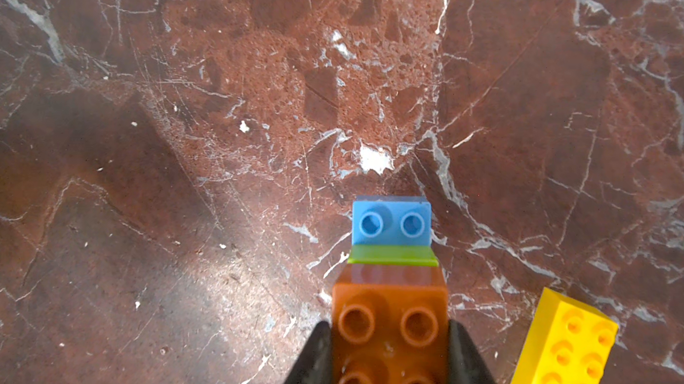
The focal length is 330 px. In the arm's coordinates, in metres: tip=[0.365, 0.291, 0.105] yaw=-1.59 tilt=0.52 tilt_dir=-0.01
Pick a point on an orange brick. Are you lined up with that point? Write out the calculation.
Orange brick: pixel (389, 339)
Where the gripper would land: (389, 335)
Error right in the image ≈ 0.000 m
Error up in the image ≈ 0.003 m
Image right, in the arm's axes = (cos(yaw), sin(yaw)) = (cos(-1.59), sin(-1.59)) = (-0.019, -1.000)
Image up, in the arm's axes = (-sin(yaw), cos(yaw)) = (1.000, -0.019)
Move = error right × image right + error up × image up = 0.000 × (-0.019, -1.000) + 0.003 × (1.000, -0.019) = (0.003, 0.000) m
New position = tip + move = (0.365, 0.291) + (0.003, 0.000) = (0.368, 0.291) m
Distance to move = √(0.003² + 0.000²) = 0.003 m
Lined up (within 0.02 m)? 0.003 < 0.02, so yes
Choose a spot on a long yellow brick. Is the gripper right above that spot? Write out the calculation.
Long yellow brick: pixel (562, 360)
Where the gripper would land: (389, 335)
Error right in the image ≈ 0.088 m
Error up in the image ≈ -0.046 m
Image right, in the arm's axes = (cos(yaw), sin(yaw)) = (cos(-1.59), sin(-1.59)) = (-0.019, -1.000)
Image up, in the arm's axes = (-sin(yaw), cos(yaw)) = (1.000, -0.019)
Move = error right × image right + error up × image up = 0.088 × (-0.019, -1.000) + (-0.046) × (1.000, -0.019) = (-0.048, -0.087) m
New position = tip + move = (0.365, 0.291) + (-0.048, -0.087) = (0.317, 0.204) m
Distance to move = √((-0.048)² + (-0.087)²) = 0.099 m
Lined up (within 0.02 m)? 0.099 ≥ 0.02, so no
